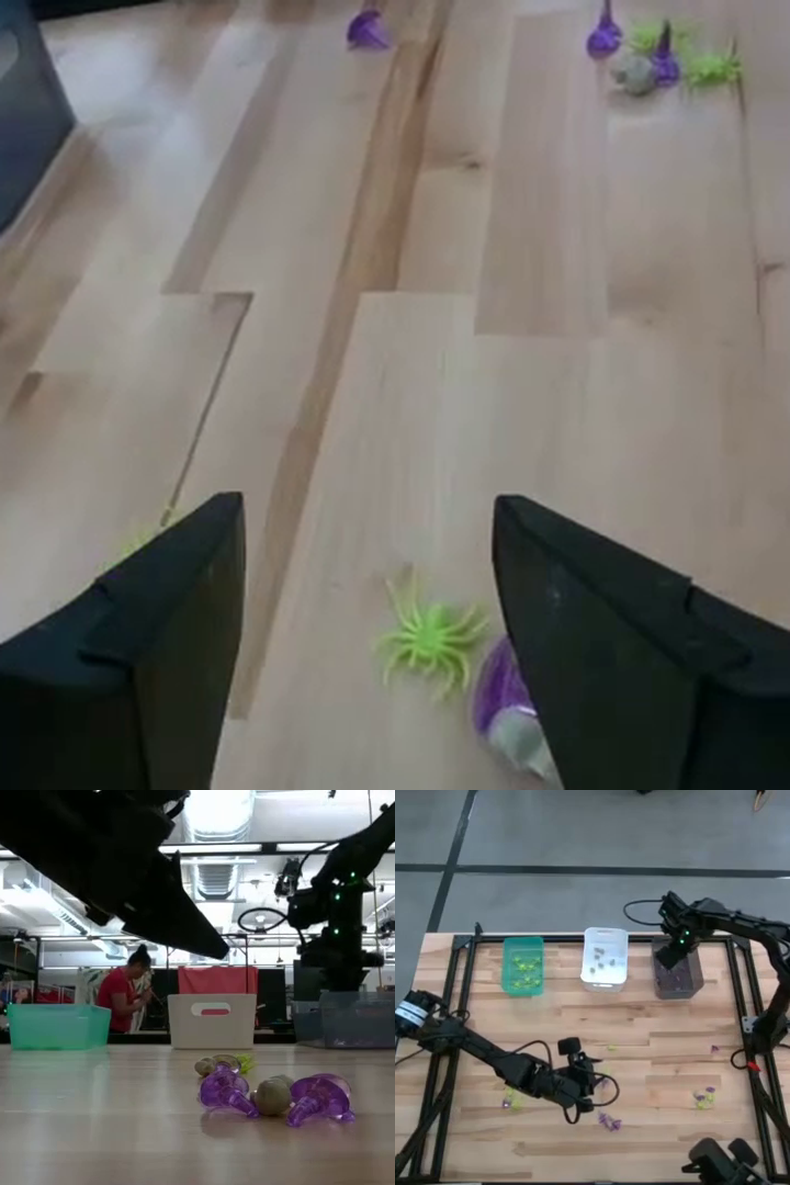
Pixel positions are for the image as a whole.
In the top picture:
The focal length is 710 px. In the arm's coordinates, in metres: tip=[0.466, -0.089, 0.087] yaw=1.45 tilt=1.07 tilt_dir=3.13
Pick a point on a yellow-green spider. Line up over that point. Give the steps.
Yellow-green spider: at (433, 639)
Where the gripper would land: (422, 706)
Offset right in the image ≈ 0.005 m
Offset up in the image ≈ 0.016 m
Image right, in the arm's axes = (cos(yaw), sin(yaw)) = (cos(1.45), sin(1.45)) = (0.121, 0.993)
Image up, in the arm's axes = (-sin(yaw), cos(yaw)) = (-0.993, 0.121)
Move = offset right × image right + offset up × image up = 0.005 × (0.121, 0.993) + 0.016 × (-0.993, 0.121) = (-0.015, 0.007) m
New position = tip + move = (0.466, -0.089) + (-0.015, 0.007) = (0.451, -0.082) m
Distance to move = √((-0.015)² + 0.007²) = 0.017 m
Lined up to begin with (within 0.02 m)? 0.017 < 0.02, so yes
